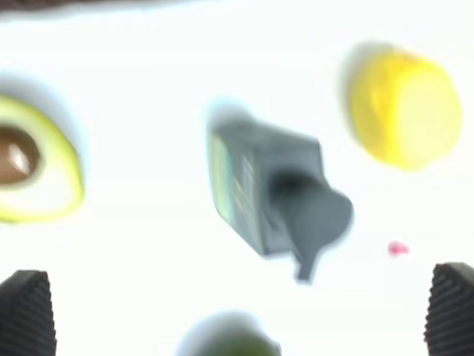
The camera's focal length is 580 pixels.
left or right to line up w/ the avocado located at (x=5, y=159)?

My answer: left.

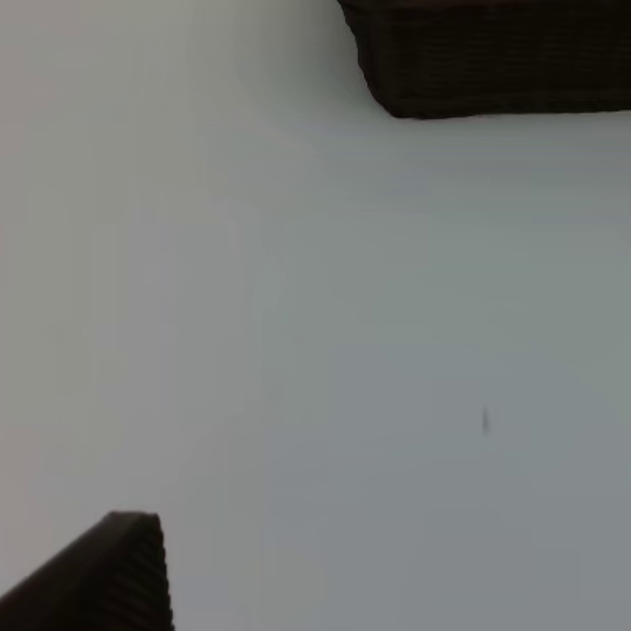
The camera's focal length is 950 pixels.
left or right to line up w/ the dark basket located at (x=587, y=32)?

My answer: right.

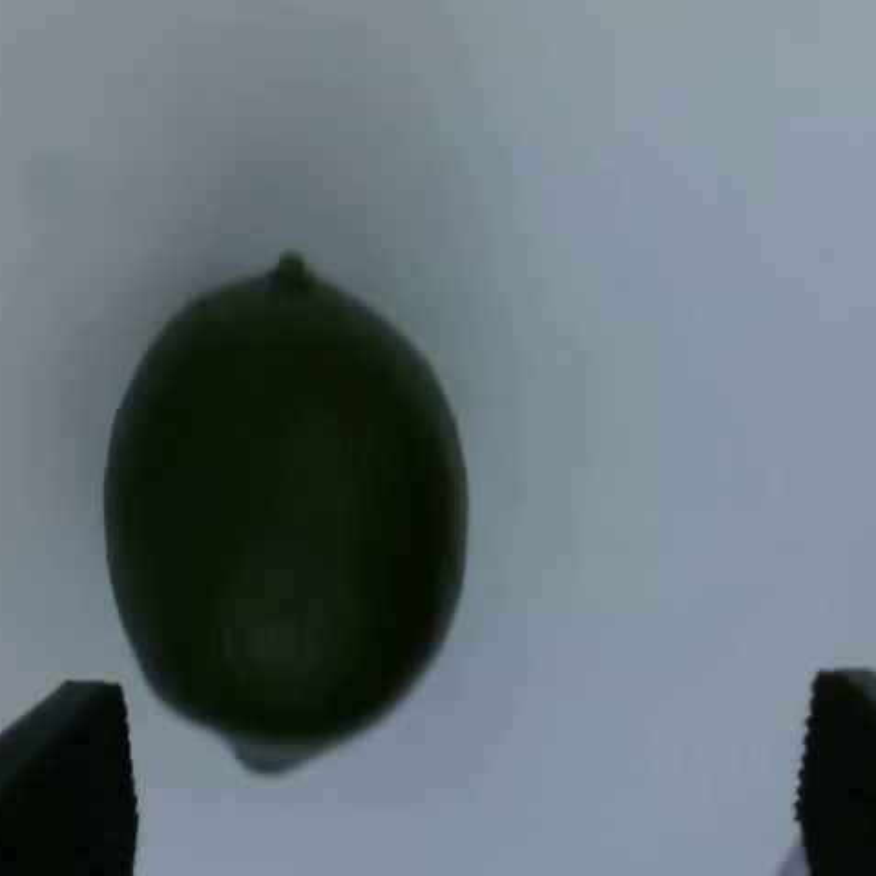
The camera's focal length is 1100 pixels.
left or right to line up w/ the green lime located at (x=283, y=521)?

My answer: left.

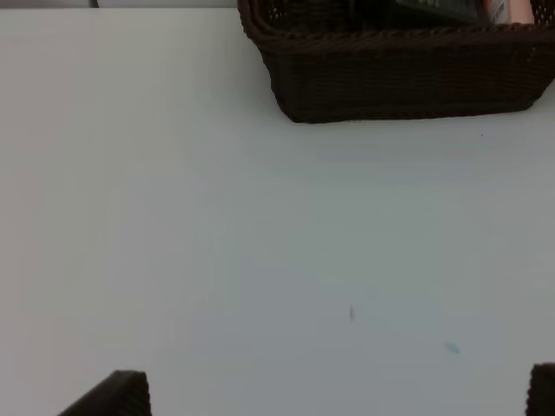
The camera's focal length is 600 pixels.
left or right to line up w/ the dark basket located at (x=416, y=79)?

My answer: right.

